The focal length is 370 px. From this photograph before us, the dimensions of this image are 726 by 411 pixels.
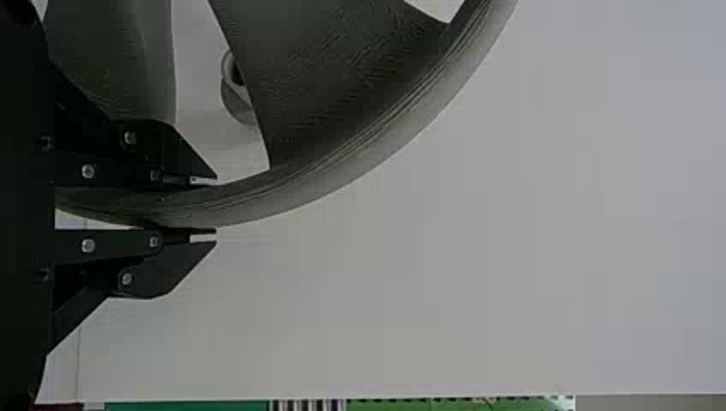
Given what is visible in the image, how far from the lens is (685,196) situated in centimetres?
39.3

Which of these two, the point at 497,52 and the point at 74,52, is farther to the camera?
the point at 497,52

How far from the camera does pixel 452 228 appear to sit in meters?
0.386

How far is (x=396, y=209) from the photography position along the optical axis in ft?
1.267

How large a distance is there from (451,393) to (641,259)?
0.245m

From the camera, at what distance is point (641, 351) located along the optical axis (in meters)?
0.380

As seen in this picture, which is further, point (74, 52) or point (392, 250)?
point (392, 250)

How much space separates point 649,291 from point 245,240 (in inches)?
16.79

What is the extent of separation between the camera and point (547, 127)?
396 millimetres

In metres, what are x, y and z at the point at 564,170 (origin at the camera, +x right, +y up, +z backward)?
(0.213, 0.041, -0.393)

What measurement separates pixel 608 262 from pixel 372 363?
0.883ft

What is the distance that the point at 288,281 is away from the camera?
1.242ft

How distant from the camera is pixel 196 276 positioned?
37.7 centimetres

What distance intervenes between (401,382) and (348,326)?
0.257ft

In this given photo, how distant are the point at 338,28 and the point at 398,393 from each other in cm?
35.0

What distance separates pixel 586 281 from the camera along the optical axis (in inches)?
15.14

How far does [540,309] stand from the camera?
38.2cm

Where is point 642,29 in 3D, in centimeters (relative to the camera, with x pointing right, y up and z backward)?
(30.8, 19.9, -40.5)

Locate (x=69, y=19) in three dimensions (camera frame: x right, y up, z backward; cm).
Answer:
(-11.8, 7.5, -14.6)

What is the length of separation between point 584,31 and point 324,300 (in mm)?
406

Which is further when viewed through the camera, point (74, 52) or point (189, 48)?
point (189, 48)
